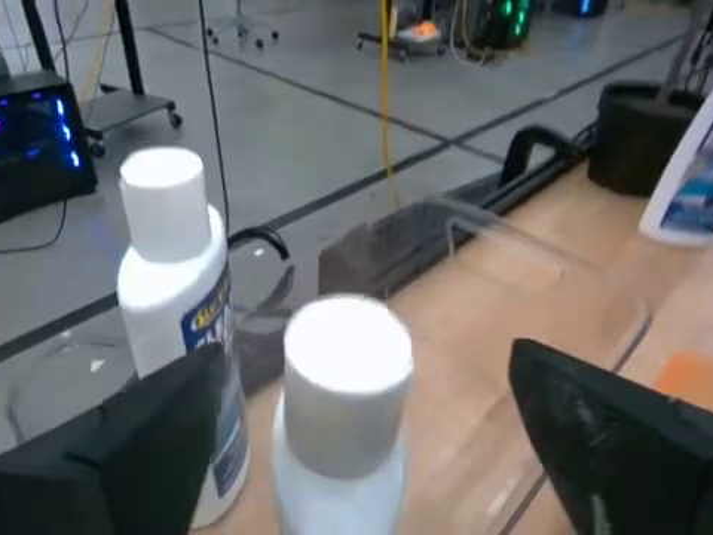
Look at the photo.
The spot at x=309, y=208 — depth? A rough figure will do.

215 cm.

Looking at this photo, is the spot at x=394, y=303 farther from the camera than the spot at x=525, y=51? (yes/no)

No.

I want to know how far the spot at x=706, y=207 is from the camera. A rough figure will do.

47 cm.

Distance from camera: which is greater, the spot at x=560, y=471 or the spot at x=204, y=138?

The spot at x=204, y=138.

